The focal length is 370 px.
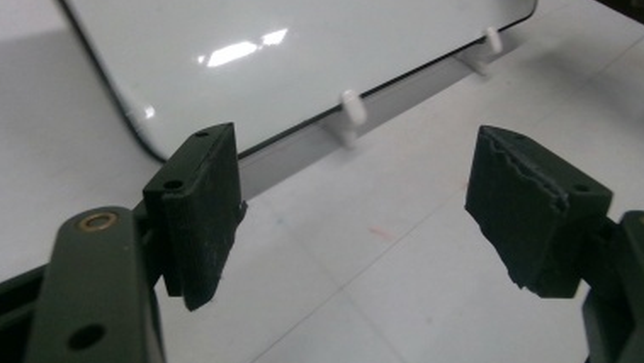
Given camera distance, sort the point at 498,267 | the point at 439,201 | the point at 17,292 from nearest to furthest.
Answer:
the point at 17,292
the point at 498,267
the point at 439,201

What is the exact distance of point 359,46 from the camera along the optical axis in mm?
236

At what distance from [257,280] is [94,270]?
0.126 meters

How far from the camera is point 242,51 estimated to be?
193 mm

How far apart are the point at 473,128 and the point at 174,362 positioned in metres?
0.253

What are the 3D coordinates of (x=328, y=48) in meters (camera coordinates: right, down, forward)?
(0.004, -0.080, 0.223)

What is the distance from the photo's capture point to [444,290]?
0.198 metres

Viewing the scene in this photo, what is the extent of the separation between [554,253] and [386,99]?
0.225 meters

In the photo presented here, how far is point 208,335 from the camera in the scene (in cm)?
16.5

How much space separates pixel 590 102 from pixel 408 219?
25.4cm

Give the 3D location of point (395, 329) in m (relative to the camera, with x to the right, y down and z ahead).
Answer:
(0.036, 0.073, 0.180)

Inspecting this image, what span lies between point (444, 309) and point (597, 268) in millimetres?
127

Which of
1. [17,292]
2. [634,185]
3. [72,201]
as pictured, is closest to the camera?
[17,292]

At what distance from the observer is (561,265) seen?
8.0 cm

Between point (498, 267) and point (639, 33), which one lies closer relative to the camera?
point (498, 267)

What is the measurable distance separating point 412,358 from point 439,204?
98 millimetres

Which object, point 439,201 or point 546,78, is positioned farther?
point 546,78

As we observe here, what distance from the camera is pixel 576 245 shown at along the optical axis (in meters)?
0.077

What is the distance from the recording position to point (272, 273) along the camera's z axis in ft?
0.615

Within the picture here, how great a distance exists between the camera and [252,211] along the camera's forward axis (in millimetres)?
208

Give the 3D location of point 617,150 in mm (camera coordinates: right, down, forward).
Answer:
(252, -27, 304)

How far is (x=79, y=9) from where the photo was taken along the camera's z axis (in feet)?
0.509

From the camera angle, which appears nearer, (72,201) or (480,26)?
(72,201)
